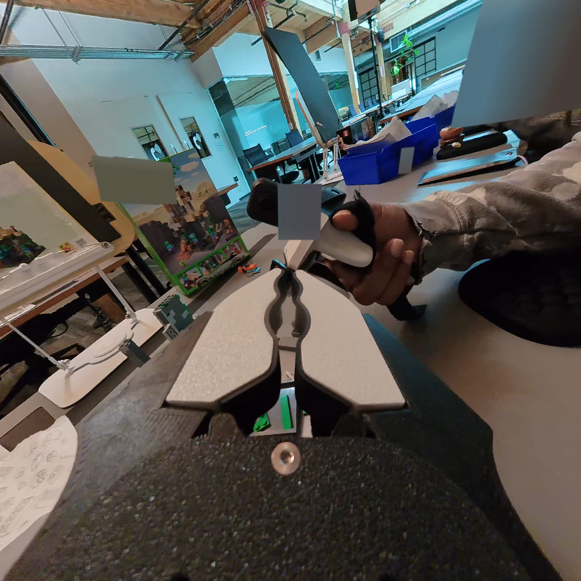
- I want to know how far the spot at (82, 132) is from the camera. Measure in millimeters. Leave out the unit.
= 3727
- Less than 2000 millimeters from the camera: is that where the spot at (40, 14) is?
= no
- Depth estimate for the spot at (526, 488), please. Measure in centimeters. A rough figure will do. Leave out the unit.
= 15
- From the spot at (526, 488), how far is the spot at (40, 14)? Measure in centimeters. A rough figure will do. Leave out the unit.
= 592
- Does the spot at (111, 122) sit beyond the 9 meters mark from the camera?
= no
